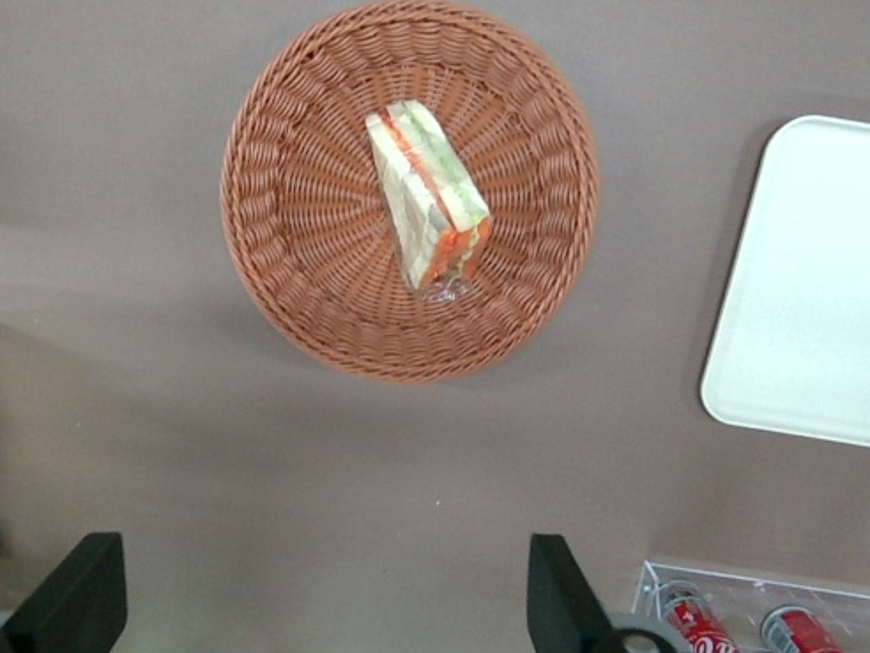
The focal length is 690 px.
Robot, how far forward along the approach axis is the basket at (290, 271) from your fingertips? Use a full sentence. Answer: The gripper's remaining advance to be level with the basket is 17 inches.
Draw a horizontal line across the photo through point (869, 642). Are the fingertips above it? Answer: Yes.
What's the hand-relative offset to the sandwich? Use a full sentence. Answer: For the tool tip to get to the sandwich, move it 2 inches to the right, 3 inches up and 13 inches forward.
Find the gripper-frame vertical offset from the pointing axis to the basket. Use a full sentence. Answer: In tool coordinates, the vertical delta from the gripper's pointing axis to the basket is 1 inch up.
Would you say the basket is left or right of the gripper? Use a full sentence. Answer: With the gripper as reference, the basket sits to the left.
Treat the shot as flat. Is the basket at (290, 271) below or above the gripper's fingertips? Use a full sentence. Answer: The basket at (290, 271) appears above the gripper's fingertips in the shot.
